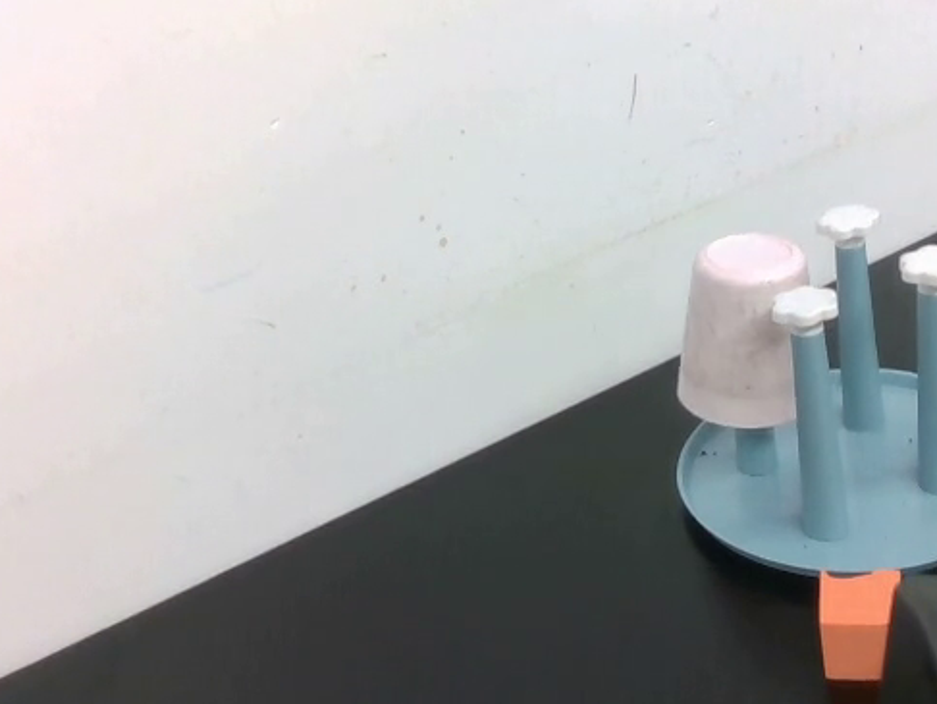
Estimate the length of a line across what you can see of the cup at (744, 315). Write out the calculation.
True size ≈ 10.9 cm
Endpoints: (733, 427), (753, 233)
Apparent size = √((753 - 733)² + (427 - 233)²) = 195 px
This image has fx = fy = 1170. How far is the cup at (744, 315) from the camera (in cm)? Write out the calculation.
Distance = focal length · true size / apparent size = 1170 · 10.9 / 195 = 65.4 cm
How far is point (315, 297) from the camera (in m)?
0.685
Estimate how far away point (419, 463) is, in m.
0.768
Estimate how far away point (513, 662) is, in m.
0.595
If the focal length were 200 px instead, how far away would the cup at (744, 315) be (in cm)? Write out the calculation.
Distance = focal length · true size / apparent size = 200 · 10.9 / 195 = 11.2 cm
